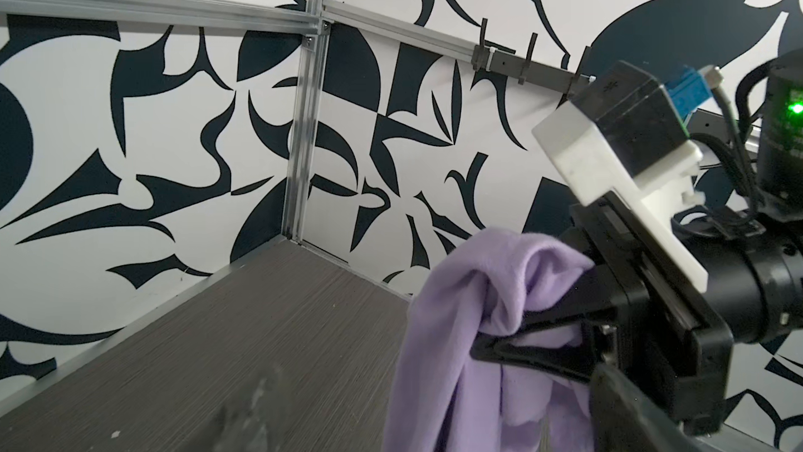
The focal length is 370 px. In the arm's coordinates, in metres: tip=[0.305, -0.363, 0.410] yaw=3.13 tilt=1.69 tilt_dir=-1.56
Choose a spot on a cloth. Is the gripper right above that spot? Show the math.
Cloth: pixel (461, 433)
Spot straight below the gripper: below the picture
Offset right in the picture ~ 0.038 m
Offset up in the picture ~ 0.064 m
Picture right, in the arm's axes = (cos(yaw), sin(yaw)) = (cos(3.13), sin(3.13)) = (-1.000, 0.012)
Picture up, in the arm's axes = (-sin(yaw), cos(yaw)) = (-0.012, -1.000)
Move = offset right * picture right + offset up * picture up = 0.038 * (-1.000, 0.012) + 0.064 * (-0.012, -1.000) = (-0.039, -0.064) m
New position = tip + move = (0.305, -0.363) + (-0.039, -0.064) = (0.266, -0.427) m
Distance to move = sqrt((-0.039)**2 + (-0.064)**2) = 0.075 m
Lined up (within 0.02 m)? 0.075 >= 0.02, so no
